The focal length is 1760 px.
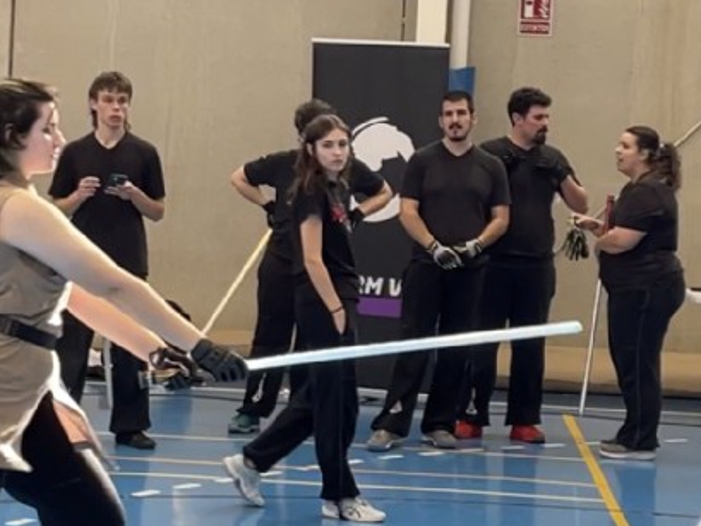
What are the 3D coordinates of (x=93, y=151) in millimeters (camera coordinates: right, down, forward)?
(-1399, -606, 9615)

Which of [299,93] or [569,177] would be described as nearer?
[569,177]

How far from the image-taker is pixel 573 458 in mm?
10098

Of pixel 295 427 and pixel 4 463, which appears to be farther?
pixel 295 427

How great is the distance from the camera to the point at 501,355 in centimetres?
1336

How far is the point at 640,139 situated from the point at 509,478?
6.91 feet

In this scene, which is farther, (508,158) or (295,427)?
(508,158)

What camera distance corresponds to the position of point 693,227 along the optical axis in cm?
1416

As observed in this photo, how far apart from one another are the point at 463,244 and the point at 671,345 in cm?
458

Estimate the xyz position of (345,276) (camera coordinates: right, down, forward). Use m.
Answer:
(-0.02, 0.06, 8.06)

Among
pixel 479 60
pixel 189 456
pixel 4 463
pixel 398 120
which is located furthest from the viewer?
pixel 479 60

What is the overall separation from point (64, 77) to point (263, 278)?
479 centimetres

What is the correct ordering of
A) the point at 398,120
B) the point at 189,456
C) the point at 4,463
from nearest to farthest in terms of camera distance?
the point at 4,463
the point at 189,456
the point at 398,120

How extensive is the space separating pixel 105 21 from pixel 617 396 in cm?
505

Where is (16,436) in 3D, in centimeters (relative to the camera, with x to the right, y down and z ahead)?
(-93, 48, 493)

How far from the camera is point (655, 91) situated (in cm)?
1410

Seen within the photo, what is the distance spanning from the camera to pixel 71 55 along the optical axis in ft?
46.6

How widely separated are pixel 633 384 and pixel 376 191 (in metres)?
1.89

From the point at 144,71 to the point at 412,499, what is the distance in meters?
6.49

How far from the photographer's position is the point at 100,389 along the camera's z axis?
12.1 m

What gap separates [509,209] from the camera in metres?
10.4

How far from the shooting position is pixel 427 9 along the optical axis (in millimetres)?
13739

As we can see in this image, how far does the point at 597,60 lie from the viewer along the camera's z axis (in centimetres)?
1411
